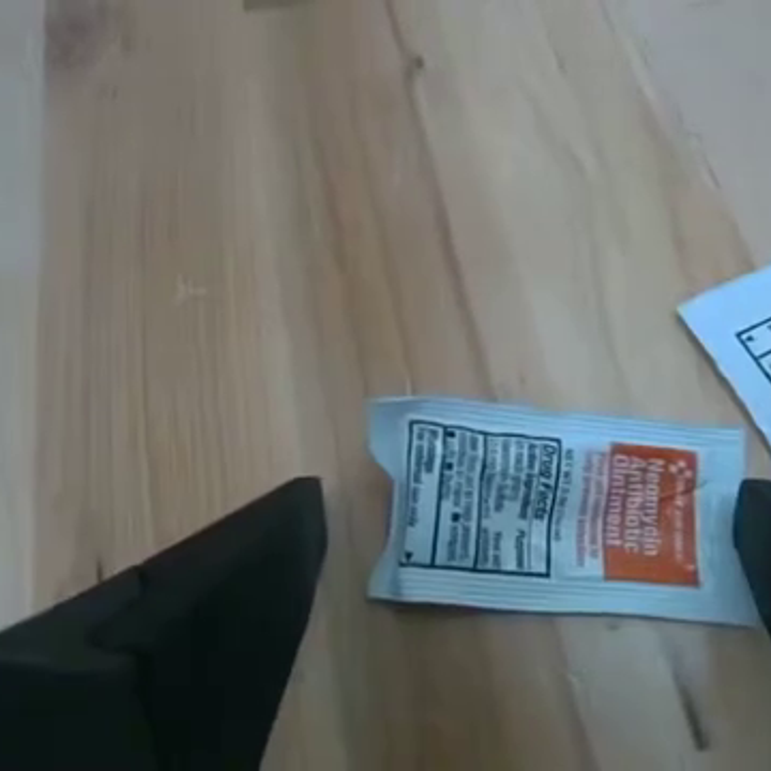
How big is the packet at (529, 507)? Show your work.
Real size ~ 5.3 cm
Opposite edges: (392, 499), (729, 520)
Apparent size = sqrt((729 - 392)**2 + (520 - 499)**2) = 338 px
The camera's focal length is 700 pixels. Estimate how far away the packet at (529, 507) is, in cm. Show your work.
Distance = focal length * real size / apparent size = 700 * 5.3 / 338 = 11.0 cm
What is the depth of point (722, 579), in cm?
10.7
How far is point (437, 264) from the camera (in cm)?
12.7
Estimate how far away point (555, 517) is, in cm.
10.8
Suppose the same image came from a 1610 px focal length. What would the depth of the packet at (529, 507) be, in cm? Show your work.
Distance = focal length * real size / apparent size = 1610 * 5.3 / 338 = 25.2 cm
